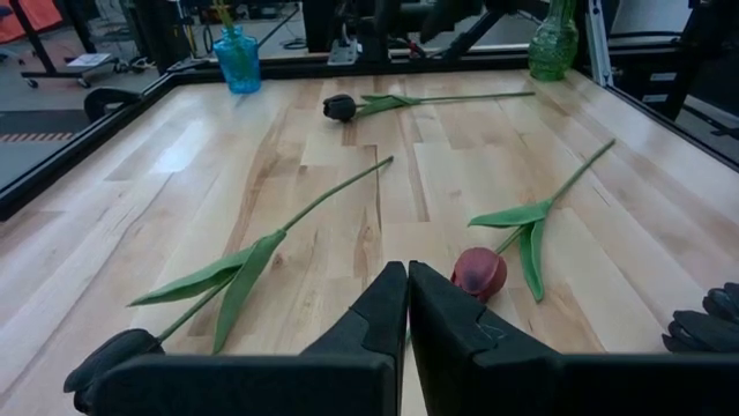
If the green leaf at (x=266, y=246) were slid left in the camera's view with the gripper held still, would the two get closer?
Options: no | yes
no

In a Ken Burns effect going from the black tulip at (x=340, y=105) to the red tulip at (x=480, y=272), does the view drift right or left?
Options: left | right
right

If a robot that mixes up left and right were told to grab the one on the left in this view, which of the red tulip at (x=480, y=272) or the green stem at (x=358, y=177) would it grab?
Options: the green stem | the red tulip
the red tulip

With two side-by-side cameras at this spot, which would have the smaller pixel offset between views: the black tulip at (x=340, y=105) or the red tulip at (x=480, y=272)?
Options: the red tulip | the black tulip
the black tulip

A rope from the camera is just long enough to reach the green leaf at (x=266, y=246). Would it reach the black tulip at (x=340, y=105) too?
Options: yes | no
no

